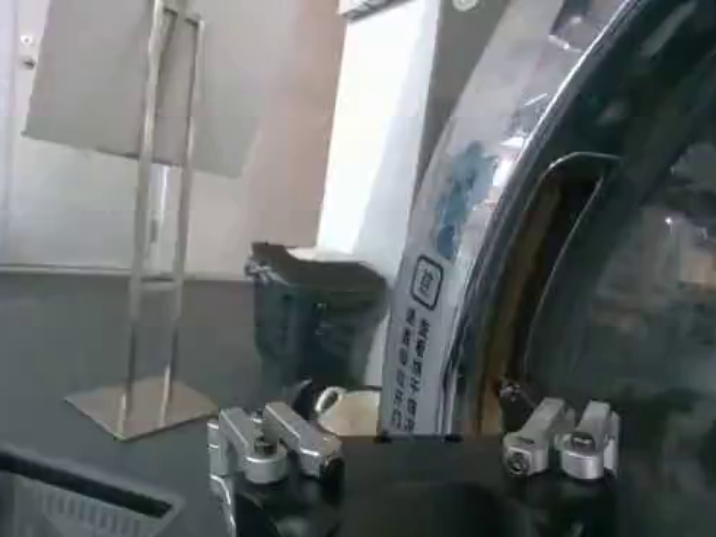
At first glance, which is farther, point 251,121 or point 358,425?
point 251,121

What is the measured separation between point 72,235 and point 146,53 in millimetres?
1850

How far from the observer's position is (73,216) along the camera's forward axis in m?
2.655

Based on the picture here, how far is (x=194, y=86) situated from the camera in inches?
50.01

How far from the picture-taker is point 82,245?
8.846ft

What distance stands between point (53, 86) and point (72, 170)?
5.860ft

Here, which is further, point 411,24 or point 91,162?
point 91,162

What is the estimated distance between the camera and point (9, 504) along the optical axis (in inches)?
24.80

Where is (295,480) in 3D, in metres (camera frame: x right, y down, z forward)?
(-0.017, 0.057, 0.129)

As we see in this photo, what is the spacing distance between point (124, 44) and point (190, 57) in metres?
0.163

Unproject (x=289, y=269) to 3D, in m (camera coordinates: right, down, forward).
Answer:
(-0.218, 0.003, 1.552)

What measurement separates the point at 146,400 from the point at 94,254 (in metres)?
1.716

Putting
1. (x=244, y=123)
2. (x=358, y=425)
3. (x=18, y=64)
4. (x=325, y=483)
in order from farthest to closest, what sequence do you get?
(x=18, y=64) > (x=244, y=123) > (x=358, y=425) > (x=325, y=483)

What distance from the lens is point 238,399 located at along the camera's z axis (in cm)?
144.9

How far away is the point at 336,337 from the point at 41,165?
1975 mm

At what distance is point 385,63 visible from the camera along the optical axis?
1688mm

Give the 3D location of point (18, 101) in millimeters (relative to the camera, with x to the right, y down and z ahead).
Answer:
(-1681, -826, 2447)

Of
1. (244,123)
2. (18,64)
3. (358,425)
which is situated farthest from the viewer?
(18,64)

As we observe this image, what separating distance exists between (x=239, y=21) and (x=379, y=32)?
0.597 m

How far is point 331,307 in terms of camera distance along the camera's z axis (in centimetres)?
155.2

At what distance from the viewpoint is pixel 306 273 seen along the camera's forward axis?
1.550 m

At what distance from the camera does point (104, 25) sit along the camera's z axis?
1083mm
